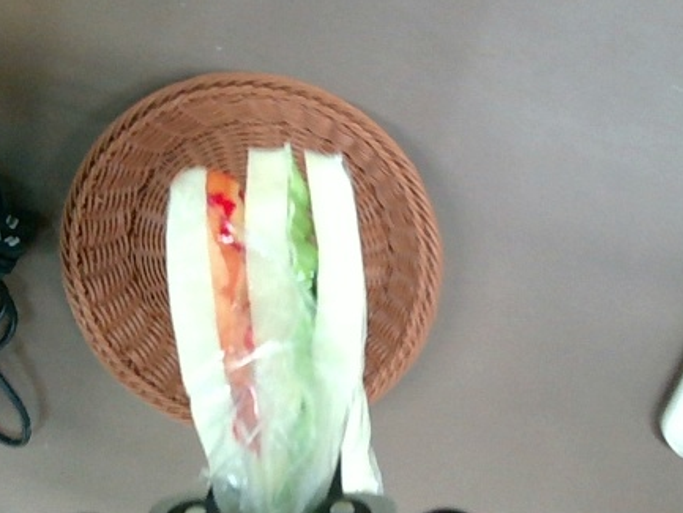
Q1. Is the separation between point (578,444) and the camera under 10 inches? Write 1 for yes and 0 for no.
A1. 0

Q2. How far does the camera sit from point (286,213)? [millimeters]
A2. 153 millimeters.

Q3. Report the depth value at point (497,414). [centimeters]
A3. 56.6 centimeters.

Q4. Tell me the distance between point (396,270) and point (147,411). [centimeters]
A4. 27.3 centimeters.

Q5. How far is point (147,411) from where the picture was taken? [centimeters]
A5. 58.3 centimeters.

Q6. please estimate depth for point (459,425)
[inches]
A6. 22.5 inches.

